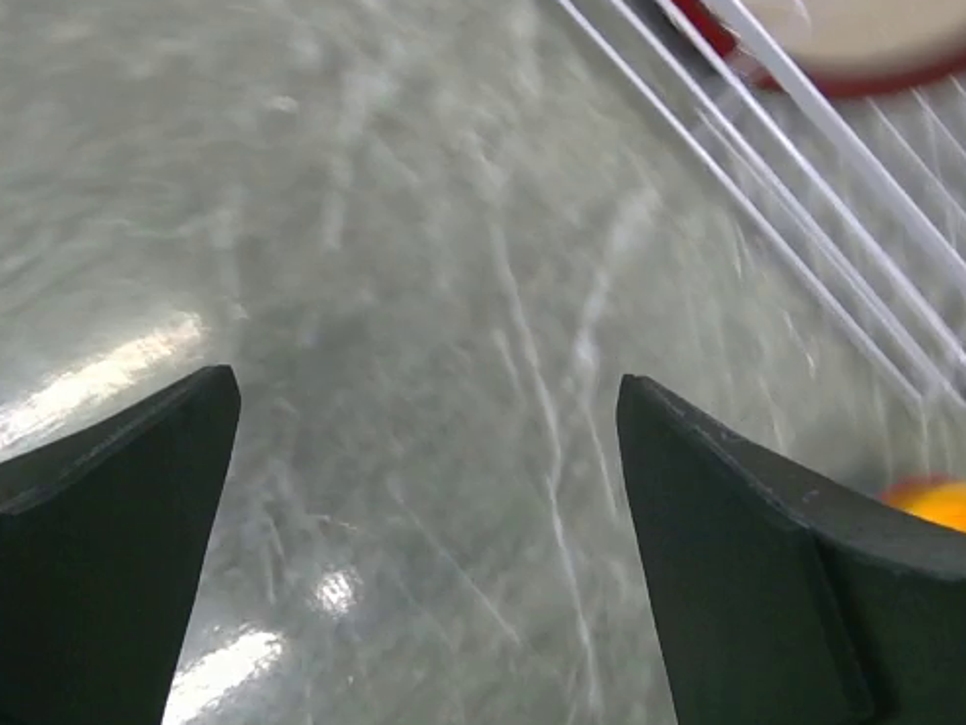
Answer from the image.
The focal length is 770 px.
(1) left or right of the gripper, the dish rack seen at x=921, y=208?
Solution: right
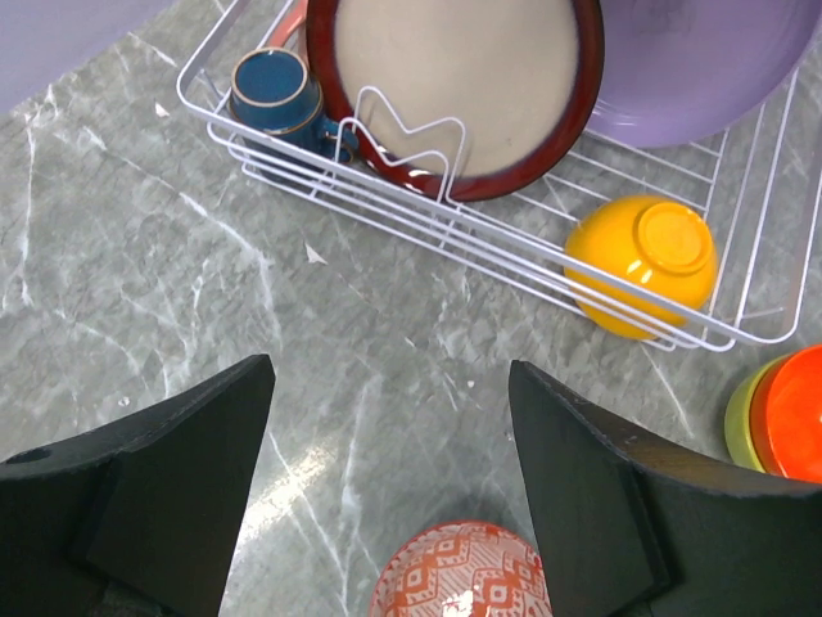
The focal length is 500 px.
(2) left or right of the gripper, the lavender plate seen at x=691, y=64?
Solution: right
